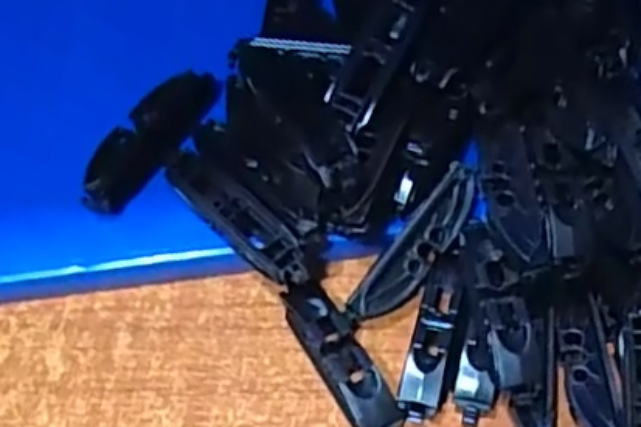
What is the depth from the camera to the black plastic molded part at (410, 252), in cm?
36.6
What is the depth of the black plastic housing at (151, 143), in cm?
38.4
